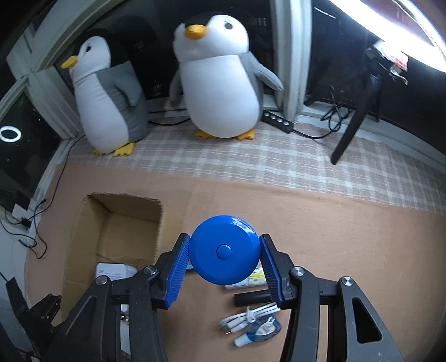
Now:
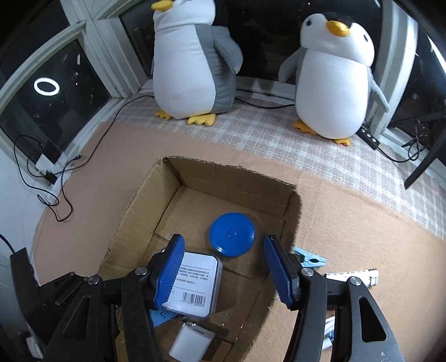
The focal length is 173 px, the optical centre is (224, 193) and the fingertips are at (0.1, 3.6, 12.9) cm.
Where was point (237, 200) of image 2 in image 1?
[143, 216]
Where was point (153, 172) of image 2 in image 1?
[83, 207]
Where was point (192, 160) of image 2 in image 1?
[101, 194]
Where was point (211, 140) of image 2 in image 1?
[129, 168]
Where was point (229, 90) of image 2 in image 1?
[138, 119]
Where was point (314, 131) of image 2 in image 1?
[212, 136]
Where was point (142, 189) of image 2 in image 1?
[78, 221]
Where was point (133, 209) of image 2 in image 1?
[75, 238]
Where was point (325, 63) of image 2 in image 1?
[194, 70]
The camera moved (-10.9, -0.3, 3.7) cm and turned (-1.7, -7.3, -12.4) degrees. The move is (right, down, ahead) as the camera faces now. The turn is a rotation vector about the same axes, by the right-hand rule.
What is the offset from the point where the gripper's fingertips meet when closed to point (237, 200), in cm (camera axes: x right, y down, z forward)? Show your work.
In image 1: (143, 216)
Lens distortion: too large to triangulate
Estimated depth ~ 21.0 cm
Right of the camera = (x - centre x) * depth / focal length = (237 - 224) * 21.0 / 173 = 1.6 cm
Down from the camera = (y - centre y) * depth / focal length = (200 - 193) * 21.0 / 173 = 0.8 cm
From the fingertips = (right, down, depth) - fingertips = (1.6, 0.8, 21.0) - (0.1, 3.6, 12.9) = (1.5, -2.8, 8.1) cm
Between the fingers? no
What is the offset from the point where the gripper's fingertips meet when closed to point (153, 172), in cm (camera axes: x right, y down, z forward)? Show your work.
In image 1: (83, 207)
Lens distortion: too large to triangulate
Estimated depth ~ 19.3 cm
Right of the camera ~ -8.4 cm
Down from the camera ~ -2.5 cm
From the fingertips = (right, down, depth) - fingertips = (-8.4, -2.5, 19.3) - (0.1, 3.6, 12.9) = (-8.5, -6.1, 6.4) cm
Between the fingers? no
